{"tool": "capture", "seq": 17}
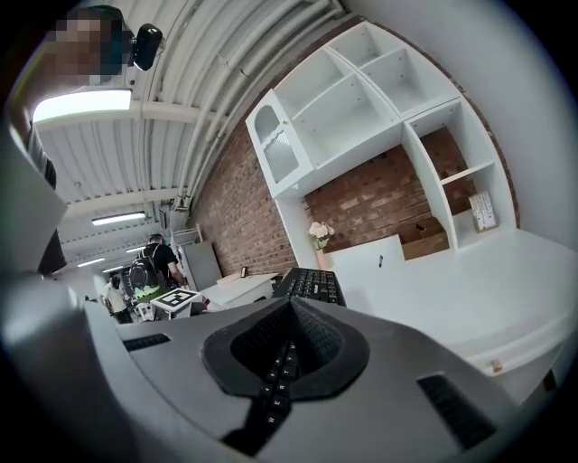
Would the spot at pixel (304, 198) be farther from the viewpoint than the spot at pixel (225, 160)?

no

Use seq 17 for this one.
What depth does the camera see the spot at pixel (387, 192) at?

0.7 meters

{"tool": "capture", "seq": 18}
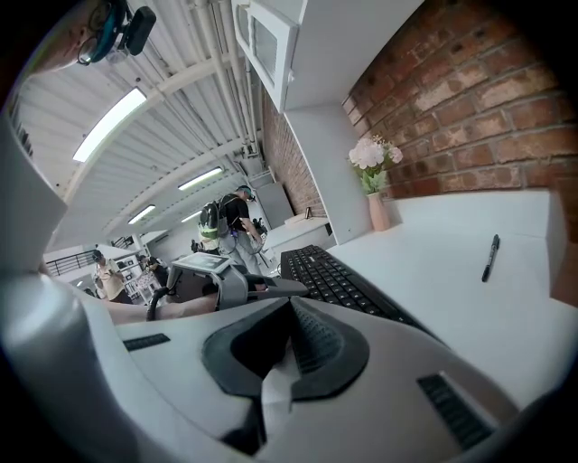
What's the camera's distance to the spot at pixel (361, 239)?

0.4 meters

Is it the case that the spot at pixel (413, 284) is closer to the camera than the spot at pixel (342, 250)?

yes

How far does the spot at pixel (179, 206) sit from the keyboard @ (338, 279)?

5.3 meters

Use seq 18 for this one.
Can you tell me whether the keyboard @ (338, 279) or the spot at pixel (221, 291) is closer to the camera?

the spot at pixel (221, 291)

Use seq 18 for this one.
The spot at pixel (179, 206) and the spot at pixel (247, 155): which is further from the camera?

the spot at pixel (179, 206)

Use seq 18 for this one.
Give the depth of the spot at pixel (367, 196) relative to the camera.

0.5 meters

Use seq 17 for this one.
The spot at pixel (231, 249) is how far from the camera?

2.0 meters

